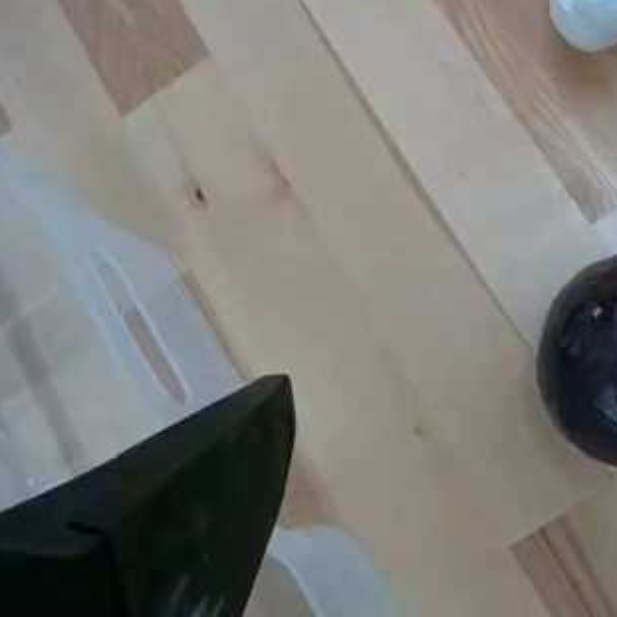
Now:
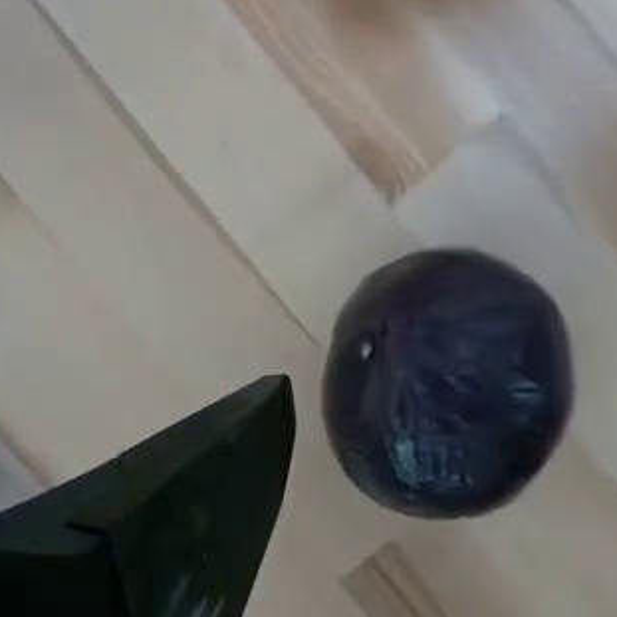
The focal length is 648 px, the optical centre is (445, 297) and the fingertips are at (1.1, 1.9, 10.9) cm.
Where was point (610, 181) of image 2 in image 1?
out of view
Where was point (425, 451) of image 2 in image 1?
out of view
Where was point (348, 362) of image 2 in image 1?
[577, 324]
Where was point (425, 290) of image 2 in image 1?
out of view
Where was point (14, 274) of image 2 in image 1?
[281, 252]
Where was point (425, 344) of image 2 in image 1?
out of view
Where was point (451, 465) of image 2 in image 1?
out of view
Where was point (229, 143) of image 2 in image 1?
[465, 166]
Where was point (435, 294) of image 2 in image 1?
out of view
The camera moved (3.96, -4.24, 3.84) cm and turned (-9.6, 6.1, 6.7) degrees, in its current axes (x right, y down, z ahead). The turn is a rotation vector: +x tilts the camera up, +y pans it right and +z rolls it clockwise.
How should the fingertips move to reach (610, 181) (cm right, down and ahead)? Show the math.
Same point in image 1: out of view, so can't triangulate
Depth ≈ 19.1 cm
Right of the camera = (x − centre x) × depth / focal length = (610 − 445) × 19.1 / 648 = 4.9 cm
Down from the camera = (y − centre y) × depth / focal length = (181 − 297) × 19.1 / 648 = -3.4 cm
Offset = (right, down, depth) − fingertips = (4.9, -3.4, 19.1) − (1.1, 1.9, 10.9) = (3.8, -5.3, 8.2) cm
Between the fingers? no
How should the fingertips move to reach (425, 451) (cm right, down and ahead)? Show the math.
Same point in image 1: out of view, so can't triangulate
Depth ≈ 14.3 cm
Right of the camera = (x − centre x) × depth / focal length = (425 − 445) × 14.3 / 648 = -0.4 cm
Down from the camera = (y − centre y) × depth / focal length = (451 − 297) × 14.3 / 648 = 3.4 cm
Offset = (right, down, depth) − fingertips = (-0.4, 3.4, 14.3) − (1.1, 1.9, 10.9) = (-1.5, 1.5, 3.4) cm
Between the fingers? no
